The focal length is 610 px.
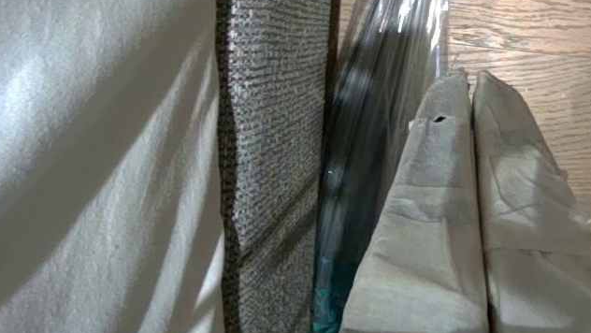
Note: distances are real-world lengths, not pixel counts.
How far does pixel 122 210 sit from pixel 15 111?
0.176ft

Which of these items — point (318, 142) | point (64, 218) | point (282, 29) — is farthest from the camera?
point (318, 142)

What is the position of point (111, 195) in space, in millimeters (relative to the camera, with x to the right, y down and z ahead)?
(-50, 7, 182)

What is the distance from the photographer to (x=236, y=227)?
0.292 m

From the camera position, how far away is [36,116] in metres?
0.145

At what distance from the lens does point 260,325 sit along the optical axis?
13.30 inches

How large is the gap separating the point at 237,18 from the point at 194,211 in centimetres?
8.9

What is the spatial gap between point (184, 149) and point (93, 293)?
0.066m

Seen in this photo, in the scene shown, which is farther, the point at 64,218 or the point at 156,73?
the point at 156,73

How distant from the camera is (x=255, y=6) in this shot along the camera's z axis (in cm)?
27.6

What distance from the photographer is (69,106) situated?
0.156 m

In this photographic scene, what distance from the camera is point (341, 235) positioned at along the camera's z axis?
54.2 centimetres

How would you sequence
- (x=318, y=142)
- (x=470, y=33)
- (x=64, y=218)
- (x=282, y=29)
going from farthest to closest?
(x=470, y=33) → (x=318, y=142) → (x=282, y=29) → (x=64, y=218)

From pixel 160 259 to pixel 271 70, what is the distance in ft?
0.410

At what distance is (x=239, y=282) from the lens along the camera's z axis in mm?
301

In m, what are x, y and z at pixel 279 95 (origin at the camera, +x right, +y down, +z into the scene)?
(-0.008, -0.037, 0.323)

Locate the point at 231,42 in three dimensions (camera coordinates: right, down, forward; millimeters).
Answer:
(-27, -54, 270)

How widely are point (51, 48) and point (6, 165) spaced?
29 mm

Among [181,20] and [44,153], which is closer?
[44,153]

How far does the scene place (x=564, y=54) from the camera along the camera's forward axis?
1.711ft

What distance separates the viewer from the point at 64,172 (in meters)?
0.160

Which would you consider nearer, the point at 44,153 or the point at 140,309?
the point at 44,153

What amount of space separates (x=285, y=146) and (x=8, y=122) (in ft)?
0.717
